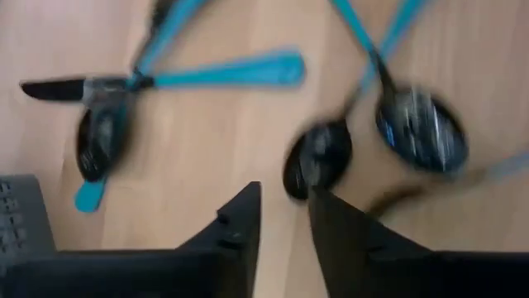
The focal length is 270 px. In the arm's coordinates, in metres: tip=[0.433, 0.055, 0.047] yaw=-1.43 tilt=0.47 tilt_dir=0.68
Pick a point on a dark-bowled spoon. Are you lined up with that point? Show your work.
Dark-bowled spoon: pixel (318, 159)
Spot straight below the gripper: (304, 189)
Offset right in the picture ≈ 0.008 m
Offset up in the picture ≈ 0.016 m
Picture right, in the arm's axes = (cos(yaw), sin(yaw)) = (cos(-1.43), sin(-1.43)) = (0.140, -0.990)
Picture up, in the arm's axes = (-sin(yaw), cos(yaw)) = (0.990, 0.140)
Move = offset right × picture right + offset up × picture up = 0.008 × (0.140, -0.990) + 0.016 × (0.990, 0.140) = (0.017, -0.006) m
Target = tip + move = (0.433, 0.055) + (0.017, -0.006) = (0.450, 0.049) m
Distance to move = √(0.017² + (-0.006)²) = 0.018 m
Lined up (within 0.02 m)? 0.018 < 0.02, so yes
